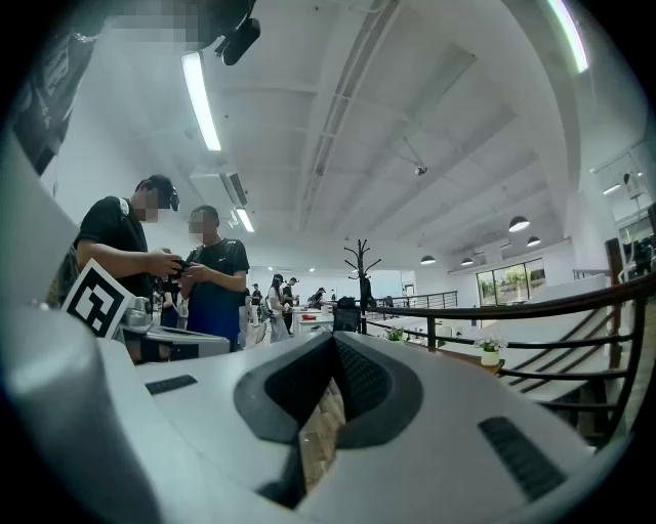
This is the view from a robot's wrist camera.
distance to the spot at pixel (311, 171) minus distance to the spot at pixel (199, 351): 2.52 meters
the spot at pixel (233, 232) camera depth: 4.61 meters
farther-by the spot at pixel (253, 176) vs the spot at pixel (347, 320): 0.51 meters
farther from lens, the spot at pixel (257, 241) or the spot at pixel (224, 194): the spot at pixel (257, 241)
Distance (the spot at pixel (224, 194), the spot at pixel (347, 320)): 2.96 meters
Distance (the spot at pixel (311, 171), the spot at pixel (253, 176)): 1.18 meters
